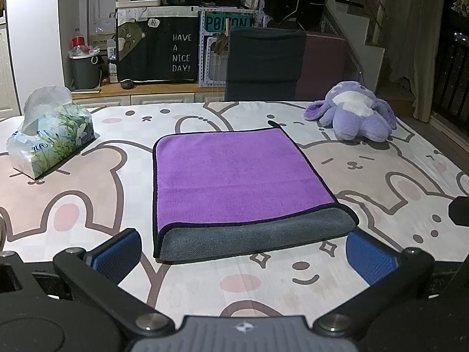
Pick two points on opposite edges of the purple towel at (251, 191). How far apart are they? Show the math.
True span ≈ 30.1 cm
Edges: (152, 200), (327, 185)
Span in the image = √((327 - 152)² + (200 - 185)²) = 176 px
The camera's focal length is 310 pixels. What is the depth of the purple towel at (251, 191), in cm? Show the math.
Distance from the camera = focal length · true span / span in the image = 310 · 30.1 / 176 = 53.0 cm
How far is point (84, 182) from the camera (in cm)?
49.2
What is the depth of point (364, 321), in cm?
6.1
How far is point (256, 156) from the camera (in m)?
0.608
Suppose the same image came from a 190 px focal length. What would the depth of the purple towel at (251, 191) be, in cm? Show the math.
Distance from the camera = focal length · true span / span in the image = 190 · 30.1 / 176 = 32.5 cm
